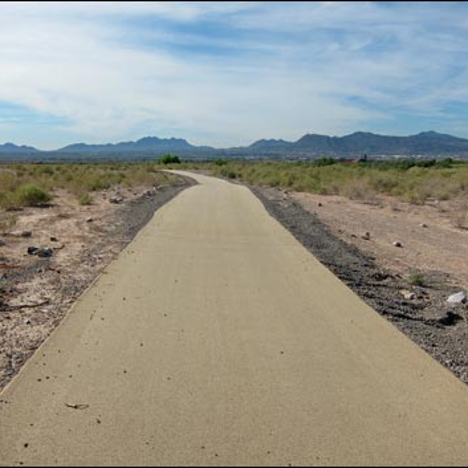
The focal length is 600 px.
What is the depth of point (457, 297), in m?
9.406
